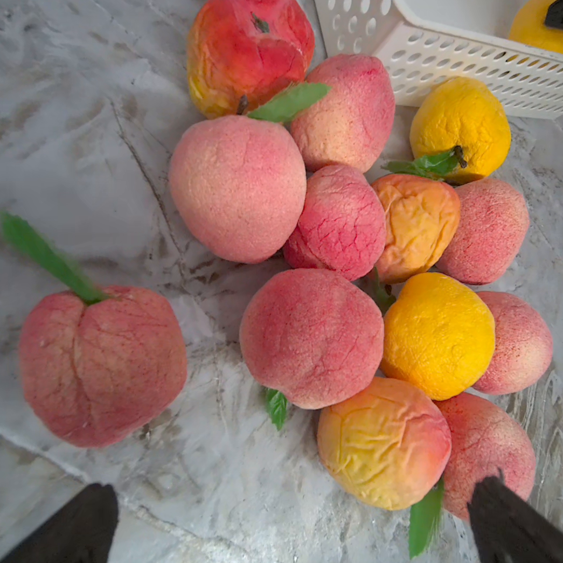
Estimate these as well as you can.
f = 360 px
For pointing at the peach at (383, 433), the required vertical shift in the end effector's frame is down.
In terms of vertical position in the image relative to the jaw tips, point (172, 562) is further down.
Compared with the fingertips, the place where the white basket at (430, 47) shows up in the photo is higher.
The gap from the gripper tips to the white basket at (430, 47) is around 25.0 cm.
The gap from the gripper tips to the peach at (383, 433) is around 9.8 cm.
